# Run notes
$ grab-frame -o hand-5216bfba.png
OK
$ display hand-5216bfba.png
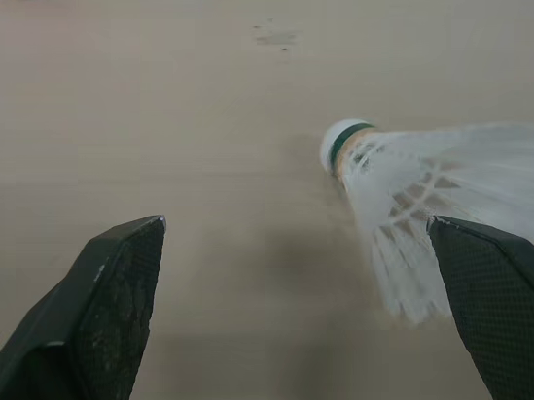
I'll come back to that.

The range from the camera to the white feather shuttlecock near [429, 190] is 0.139 m.
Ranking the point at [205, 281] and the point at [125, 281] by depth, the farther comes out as the point at [205, 281].
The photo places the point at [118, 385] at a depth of 0.069 m.
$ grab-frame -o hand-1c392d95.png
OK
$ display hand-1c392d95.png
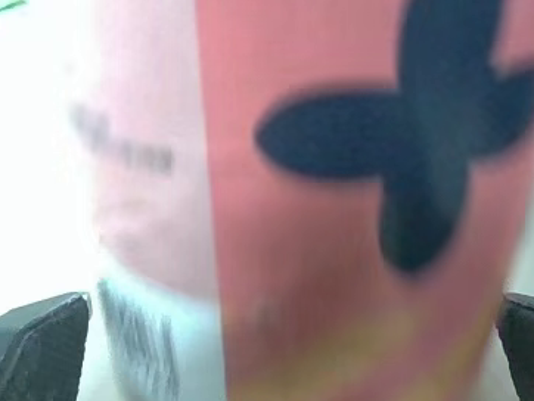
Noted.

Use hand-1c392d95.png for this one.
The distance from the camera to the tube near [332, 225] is 0.061 m.
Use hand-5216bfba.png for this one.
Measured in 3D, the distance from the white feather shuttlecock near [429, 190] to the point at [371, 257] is 0.033 m.
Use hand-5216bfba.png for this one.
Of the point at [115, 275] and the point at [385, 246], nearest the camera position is the point at [115, 275].
